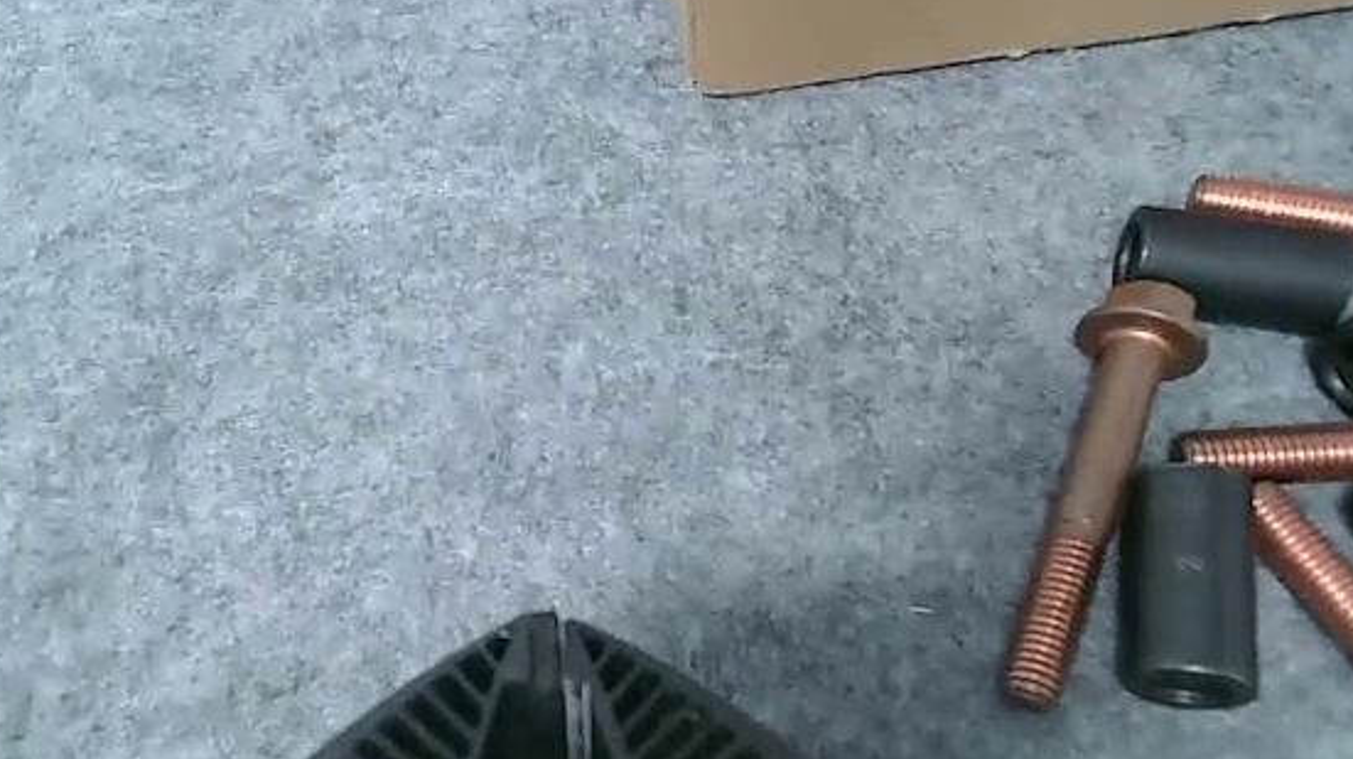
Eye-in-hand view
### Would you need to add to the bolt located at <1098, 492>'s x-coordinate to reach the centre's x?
no

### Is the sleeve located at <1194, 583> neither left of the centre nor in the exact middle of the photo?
yes

